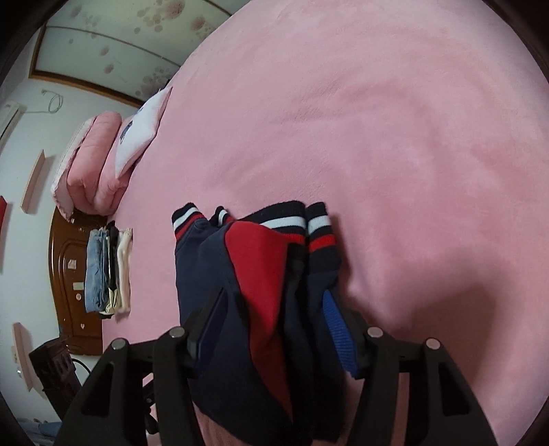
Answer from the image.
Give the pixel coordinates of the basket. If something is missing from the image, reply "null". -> null
